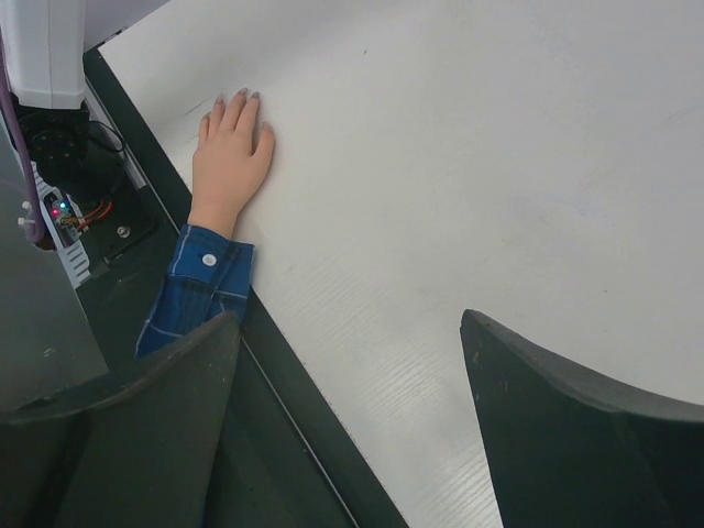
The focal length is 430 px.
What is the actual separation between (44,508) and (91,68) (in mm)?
714

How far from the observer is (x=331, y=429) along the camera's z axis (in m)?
0.38

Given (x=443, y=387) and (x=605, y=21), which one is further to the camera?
(x=605, y=21)

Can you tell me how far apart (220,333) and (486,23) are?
0.53m

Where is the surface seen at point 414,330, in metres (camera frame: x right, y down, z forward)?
(0.056, 0.056, 0.397)

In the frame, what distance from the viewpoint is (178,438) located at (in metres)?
0.10

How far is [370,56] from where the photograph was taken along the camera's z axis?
1.707 feet

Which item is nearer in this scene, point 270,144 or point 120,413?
point 120,413

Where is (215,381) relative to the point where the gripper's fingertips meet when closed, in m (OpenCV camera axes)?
(-0.039, 0.015, -0.026)

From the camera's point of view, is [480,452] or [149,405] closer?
[149,405]

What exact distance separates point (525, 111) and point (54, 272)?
557 millimetres

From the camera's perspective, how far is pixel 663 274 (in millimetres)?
379

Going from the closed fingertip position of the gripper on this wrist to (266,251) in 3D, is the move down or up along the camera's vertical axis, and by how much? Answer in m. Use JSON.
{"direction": "up", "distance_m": 0.037}

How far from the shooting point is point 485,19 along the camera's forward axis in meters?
0.51

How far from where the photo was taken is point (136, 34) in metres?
0.61

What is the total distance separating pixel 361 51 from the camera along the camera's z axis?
0.53 m

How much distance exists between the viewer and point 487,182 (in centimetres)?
43.6

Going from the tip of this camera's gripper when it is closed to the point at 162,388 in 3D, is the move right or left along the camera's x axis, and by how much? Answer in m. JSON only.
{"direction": "left", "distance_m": 0.039}

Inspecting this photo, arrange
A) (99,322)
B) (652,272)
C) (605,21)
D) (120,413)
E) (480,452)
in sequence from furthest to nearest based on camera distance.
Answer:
(605,21) → (99,322) → (652,272) → (480,452) → (120,413)

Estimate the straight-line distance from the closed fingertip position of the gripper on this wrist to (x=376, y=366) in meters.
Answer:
0.25

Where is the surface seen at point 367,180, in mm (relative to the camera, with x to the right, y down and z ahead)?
(15, -95, 460)

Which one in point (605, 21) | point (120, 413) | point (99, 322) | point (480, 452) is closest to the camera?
point (120, 413)

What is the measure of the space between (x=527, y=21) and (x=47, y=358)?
25.79 inches

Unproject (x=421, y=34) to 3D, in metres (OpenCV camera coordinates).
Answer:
(0.083, -0.286, 0.519)

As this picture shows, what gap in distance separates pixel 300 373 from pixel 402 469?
122 mm

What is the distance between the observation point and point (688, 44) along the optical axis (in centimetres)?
45.2

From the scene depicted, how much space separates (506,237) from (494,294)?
2.33 inches
